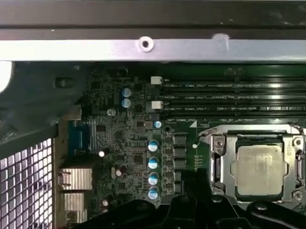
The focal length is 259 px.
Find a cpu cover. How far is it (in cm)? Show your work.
Location: (295, 168)
Endpoints: (208, 166), (305, 166)
Size in pixels = 305 - 208 = 97 px
True size ≈ 8.4 cm
Distance = focal length * true size / size in pixels = 259 * 8.4 / 97 = 22.4 cm
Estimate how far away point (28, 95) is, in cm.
11.4
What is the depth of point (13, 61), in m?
0.080
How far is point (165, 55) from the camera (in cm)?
7.9
